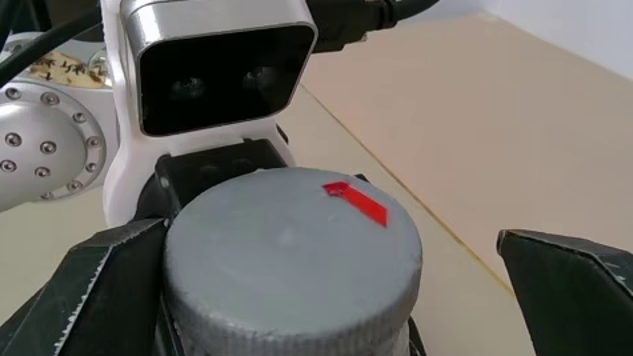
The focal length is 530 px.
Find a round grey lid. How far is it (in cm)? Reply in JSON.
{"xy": [289, 282], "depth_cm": 8.6}
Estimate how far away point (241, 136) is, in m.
0.16
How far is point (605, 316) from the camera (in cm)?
7.1
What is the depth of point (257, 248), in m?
0.09
